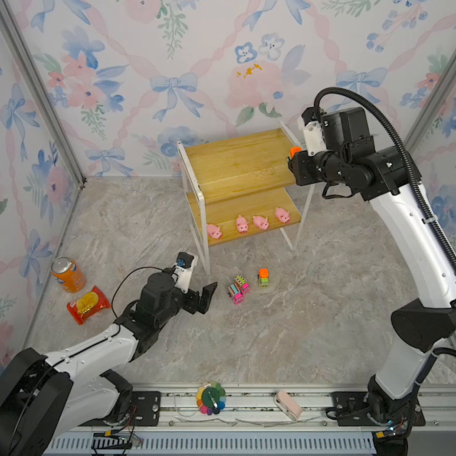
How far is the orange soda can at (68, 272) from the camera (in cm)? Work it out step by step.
Real size ≈ 11.6 cm
Edges: (54, 258), (83, 287)
Apparent size = √((83 - 54)² + (287 - 258)²) = 41 px
Focal length ≈ 320 px
Distance = focal length · real size / apparent size = 320 · 11.6 / 41 = 90.5 cm
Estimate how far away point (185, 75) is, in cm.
95.5
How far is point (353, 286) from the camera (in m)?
0.956
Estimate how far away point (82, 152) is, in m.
1.167
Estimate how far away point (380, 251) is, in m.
1.027
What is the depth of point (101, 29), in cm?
85.4
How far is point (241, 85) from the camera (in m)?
0.978
